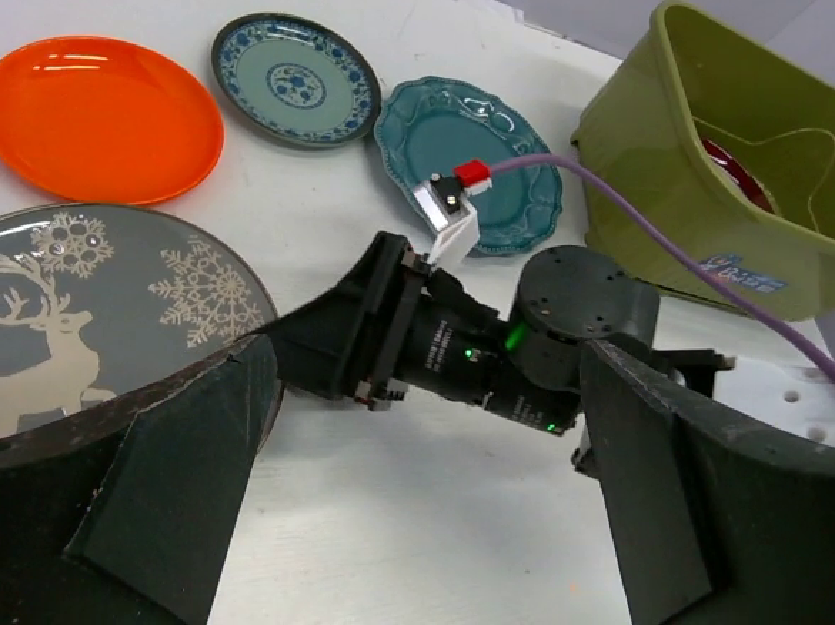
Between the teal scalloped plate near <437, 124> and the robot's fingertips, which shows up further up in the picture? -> The teal scalloped plate near <437, 124> is further up in the picture.
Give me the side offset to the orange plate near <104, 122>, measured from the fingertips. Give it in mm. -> 246 mm to the left or so.
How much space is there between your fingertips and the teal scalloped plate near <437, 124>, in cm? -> That's about 44.9 cm.
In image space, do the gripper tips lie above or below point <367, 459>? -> The gripper tips appear above point <367, 459> in the shot.
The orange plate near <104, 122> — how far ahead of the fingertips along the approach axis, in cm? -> Approximately 26.9 cm.
